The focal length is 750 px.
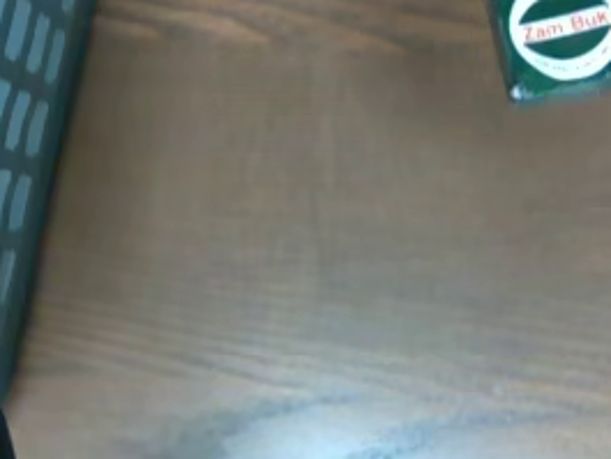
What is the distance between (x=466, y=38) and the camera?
39.1 centimetres

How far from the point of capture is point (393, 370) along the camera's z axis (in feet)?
1.272

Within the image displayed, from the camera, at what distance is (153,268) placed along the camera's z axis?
410mm

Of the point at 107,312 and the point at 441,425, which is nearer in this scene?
the point at 441,425

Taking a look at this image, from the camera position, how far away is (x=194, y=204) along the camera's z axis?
0.409m

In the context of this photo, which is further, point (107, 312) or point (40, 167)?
point (107, 312)

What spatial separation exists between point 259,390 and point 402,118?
161 mm

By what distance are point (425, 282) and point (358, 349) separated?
0.049m

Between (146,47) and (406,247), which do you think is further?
(146,47)

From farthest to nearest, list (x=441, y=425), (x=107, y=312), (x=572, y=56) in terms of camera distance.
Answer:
(x=107, y=312), (x=441, y=425), (x=572, y=56)

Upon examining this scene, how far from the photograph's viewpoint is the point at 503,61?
14.58 inches

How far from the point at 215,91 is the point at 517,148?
165 millimetres

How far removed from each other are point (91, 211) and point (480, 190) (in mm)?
210

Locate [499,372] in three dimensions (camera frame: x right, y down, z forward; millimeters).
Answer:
(99, 72, 379)

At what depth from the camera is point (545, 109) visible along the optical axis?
383 mm

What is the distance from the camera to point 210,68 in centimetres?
41.2

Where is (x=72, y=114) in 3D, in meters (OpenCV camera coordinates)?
(-0.128, -0.064, 0.423)

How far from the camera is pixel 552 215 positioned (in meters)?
0.379

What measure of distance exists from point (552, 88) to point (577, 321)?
119mm

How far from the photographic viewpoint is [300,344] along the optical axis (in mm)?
396

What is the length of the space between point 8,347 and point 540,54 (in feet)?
1.013

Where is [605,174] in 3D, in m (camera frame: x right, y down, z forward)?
(0.156, -0.029, 0.376)

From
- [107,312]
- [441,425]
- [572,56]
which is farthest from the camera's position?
[107,312]
